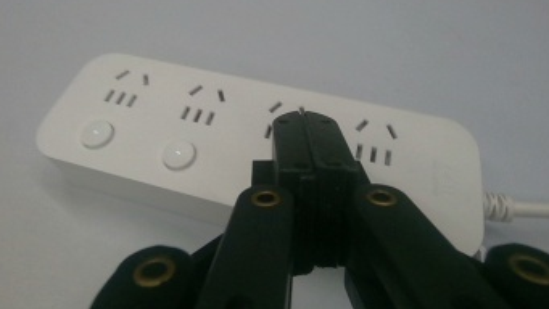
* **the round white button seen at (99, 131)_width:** 1.4 centimetres.
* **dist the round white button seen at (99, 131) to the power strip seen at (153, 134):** 2.6 centimetres.
